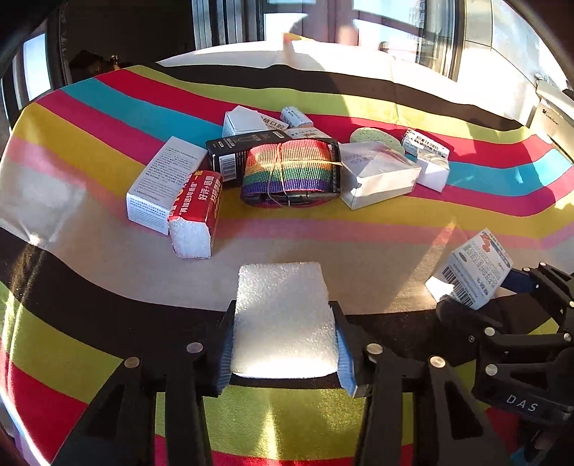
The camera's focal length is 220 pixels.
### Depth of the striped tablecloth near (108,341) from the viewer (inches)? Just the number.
4

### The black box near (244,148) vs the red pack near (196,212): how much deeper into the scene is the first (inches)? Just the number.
2

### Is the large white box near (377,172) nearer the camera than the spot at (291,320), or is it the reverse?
spot at (291,320)

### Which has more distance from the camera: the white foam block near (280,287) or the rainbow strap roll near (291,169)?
rainbow strap roll

